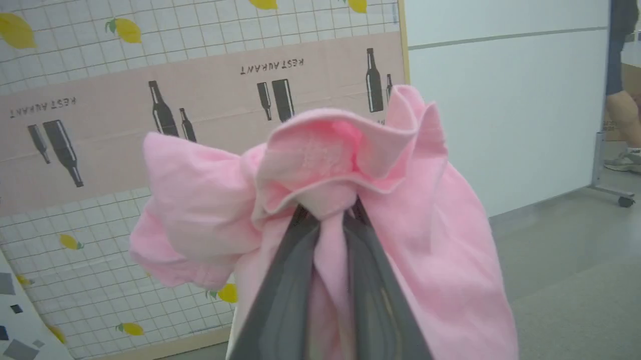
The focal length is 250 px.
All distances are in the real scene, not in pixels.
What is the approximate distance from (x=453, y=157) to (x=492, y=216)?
37.8cm

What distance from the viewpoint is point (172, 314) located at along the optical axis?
82.5 centimetres

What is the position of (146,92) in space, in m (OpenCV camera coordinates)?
(-0.451, -0.208, 0.636)

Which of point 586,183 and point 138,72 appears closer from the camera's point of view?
point 138,72

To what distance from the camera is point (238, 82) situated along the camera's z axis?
0.664 metres

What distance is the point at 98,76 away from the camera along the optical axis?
0.605m

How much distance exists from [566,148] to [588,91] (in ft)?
0.830

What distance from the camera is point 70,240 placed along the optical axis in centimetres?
70.7

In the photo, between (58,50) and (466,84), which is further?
(466,84)

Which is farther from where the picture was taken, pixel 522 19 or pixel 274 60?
pixel 522 19

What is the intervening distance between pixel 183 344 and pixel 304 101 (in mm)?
961

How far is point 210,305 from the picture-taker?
833mm

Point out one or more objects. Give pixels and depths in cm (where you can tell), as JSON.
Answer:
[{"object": "grey floor", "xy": [576, 260], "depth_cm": 91.8}, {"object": "garment", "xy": [200, 200]}]

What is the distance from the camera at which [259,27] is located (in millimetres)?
636

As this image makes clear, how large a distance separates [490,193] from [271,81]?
100.5 centimetres

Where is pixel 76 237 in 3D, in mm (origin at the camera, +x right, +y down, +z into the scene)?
(-727, 202, 708)

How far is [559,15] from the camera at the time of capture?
87.9cm

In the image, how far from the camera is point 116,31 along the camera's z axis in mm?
585
